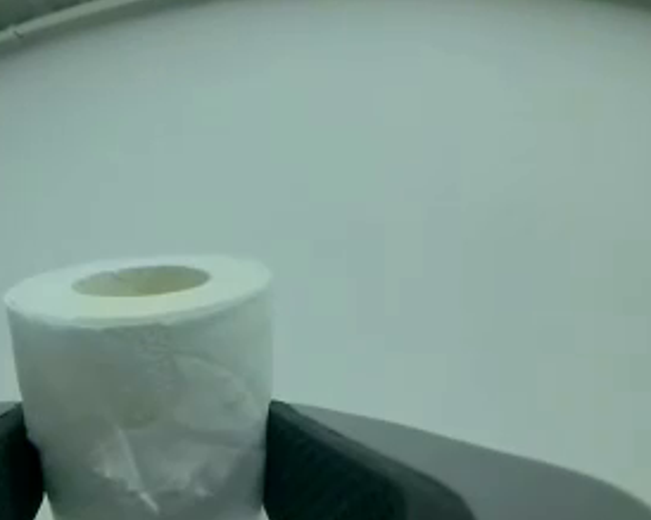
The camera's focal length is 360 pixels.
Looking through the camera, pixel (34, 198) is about 19 in away.
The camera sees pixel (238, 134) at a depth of 24 in.
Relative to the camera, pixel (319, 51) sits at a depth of 31 in.
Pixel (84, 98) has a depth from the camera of 26 in.
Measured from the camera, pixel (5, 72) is 30 in away.
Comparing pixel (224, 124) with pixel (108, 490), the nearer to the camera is pixel (108, 490).
